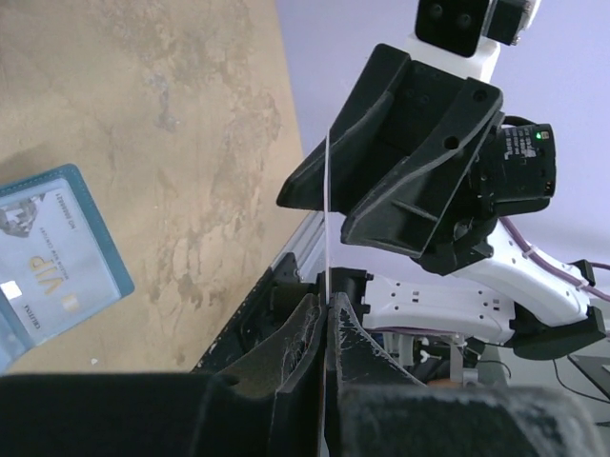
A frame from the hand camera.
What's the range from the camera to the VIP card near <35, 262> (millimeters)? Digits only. 274
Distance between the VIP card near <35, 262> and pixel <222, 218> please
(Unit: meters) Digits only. 0.253
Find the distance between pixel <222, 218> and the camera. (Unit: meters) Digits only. 0.515
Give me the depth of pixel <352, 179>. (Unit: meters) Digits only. 0.223
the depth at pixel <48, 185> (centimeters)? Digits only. 27.3
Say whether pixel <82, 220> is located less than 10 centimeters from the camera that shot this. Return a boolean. False
